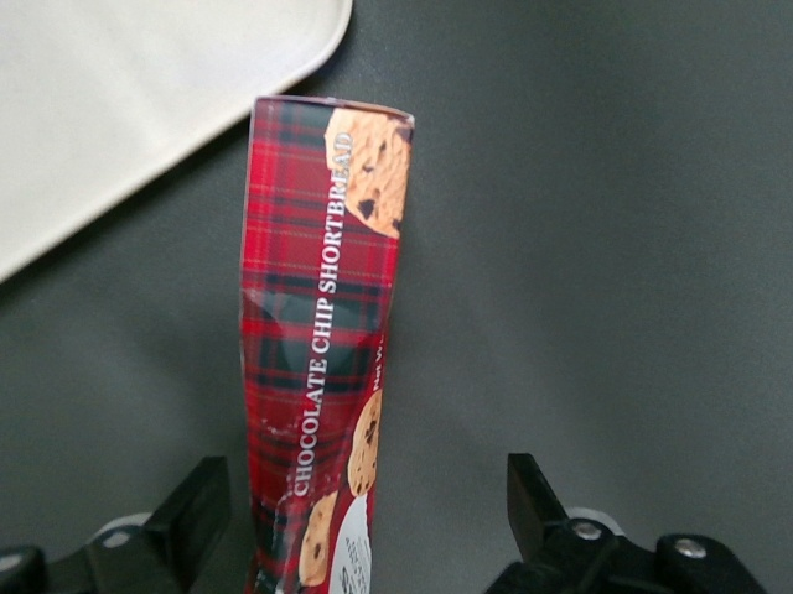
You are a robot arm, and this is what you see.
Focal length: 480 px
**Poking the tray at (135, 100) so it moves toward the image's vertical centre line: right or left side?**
Left.

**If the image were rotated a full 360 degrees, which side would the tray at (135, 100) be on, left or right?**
Left.

